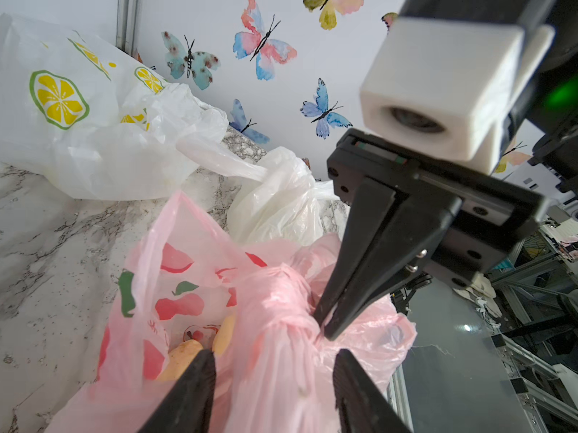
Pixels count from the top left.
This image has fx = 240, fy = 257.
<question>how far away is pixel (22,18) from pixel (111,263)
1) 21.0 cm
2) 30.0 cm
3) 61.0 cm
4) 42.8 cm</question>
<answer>2</answer>
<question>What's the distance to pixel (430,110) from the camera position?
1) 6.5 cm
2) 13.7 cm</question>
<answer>1</answer>
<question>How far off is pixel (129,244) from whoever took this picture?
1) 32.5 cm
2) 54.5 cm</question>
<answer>1</answer>
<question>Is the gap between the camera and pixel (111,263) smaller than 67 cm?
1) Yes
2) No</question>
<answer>1</answer>
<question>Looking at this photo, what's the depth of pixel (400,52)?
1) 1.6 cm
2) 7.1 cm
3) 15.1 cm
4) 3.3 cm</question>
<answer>2</answer>
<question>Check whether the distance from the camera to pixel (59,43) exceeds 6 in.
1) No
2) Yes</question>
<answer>2</answer>
